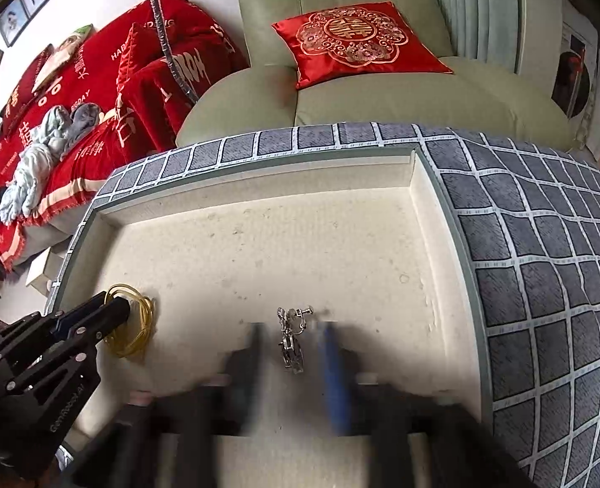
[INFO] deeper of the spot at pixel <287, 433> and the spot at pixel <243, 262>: spot at pixel <243, 262>
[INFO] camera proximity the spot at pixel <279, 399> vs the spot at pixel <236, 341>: spot at pixel <279, 399>
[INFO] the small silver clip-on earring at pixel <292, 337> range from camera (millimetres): 128
